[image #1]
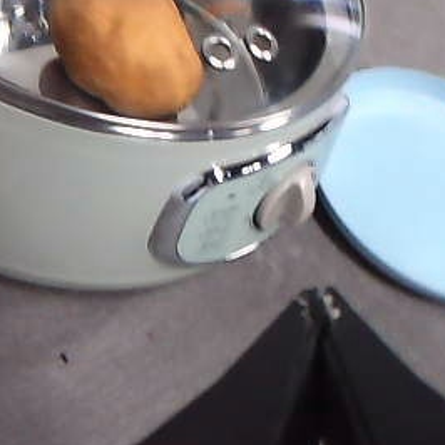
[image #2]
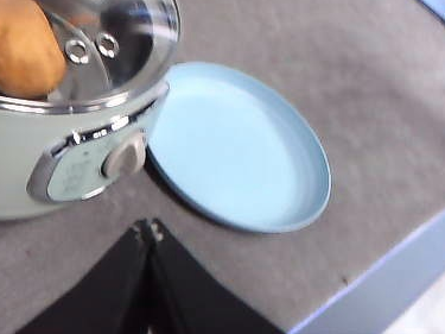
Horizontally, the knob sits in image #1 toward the right.
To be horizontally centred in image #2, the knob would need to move right.
